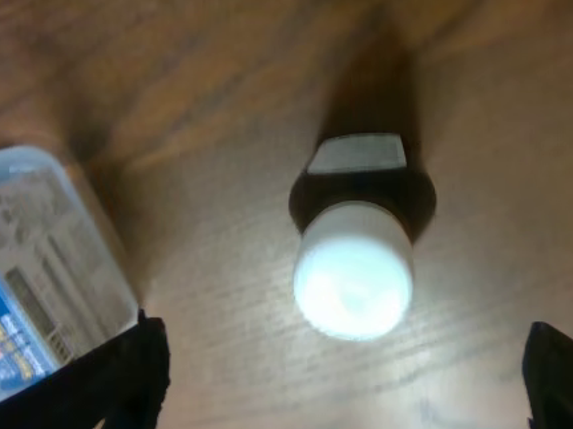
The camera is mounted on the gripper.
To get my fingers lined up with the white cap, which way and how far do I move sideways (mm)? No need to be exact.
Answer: right: 2
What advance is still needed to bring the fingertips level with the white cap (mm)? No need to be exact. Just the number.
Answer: 12
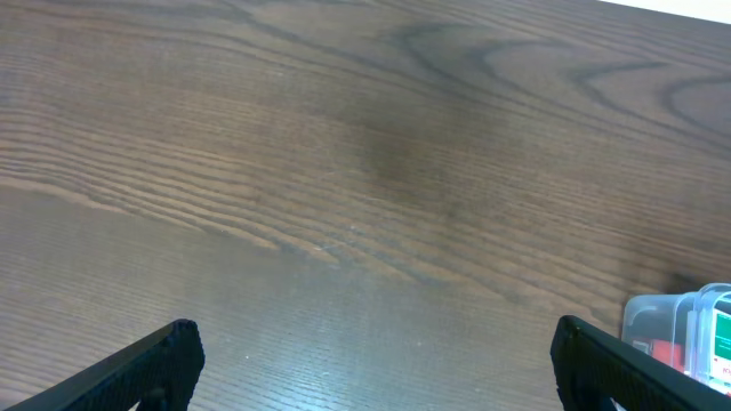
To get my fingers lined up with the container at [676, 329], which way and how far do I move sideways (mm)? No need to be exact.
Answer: right: 249
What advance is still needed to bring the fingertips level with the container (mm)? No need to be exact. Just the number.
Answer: 152
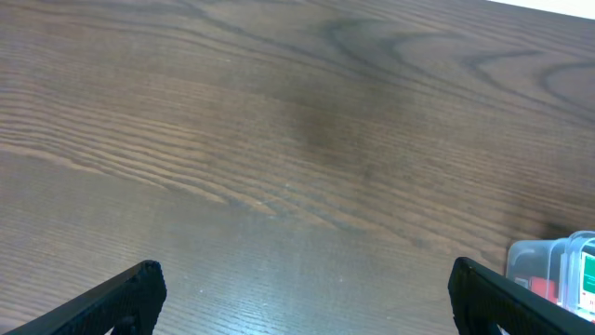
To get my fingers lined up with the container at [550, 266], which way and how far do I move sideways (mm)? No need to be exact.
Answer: right: 250
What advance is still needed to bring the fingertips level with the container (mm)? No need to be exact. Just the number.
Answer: 153
